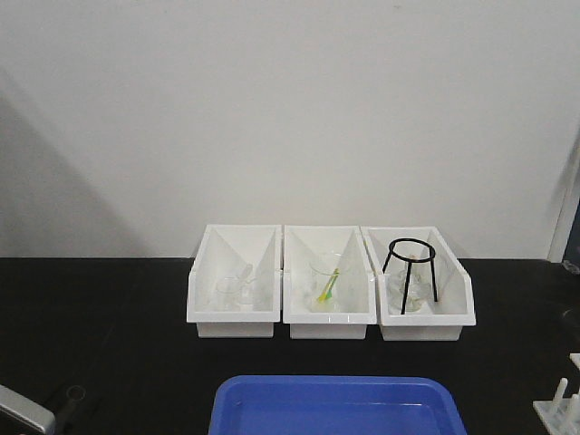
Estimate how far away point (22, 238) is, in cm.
99.5
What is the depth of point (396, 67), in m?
0.85
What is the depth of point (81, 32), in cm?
82.0
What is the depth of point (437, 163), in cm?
92.5
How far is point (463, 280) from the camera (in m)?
0.77
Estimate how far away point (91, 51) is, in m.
0.84
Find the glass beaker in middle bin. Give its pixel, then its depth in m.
(327, 291), 0.837 m
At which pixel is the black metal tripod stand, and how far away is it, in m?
(391, 244), 0.909 m
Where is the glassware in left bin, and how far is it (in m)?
(244, 294), 0.876 m
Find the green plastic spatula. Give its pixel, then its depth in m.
(329, 295), 0.843 m
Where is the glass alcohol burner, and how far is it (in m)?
(397, 267), 0.939 m
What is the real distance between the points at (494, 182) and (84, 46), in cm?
86.2
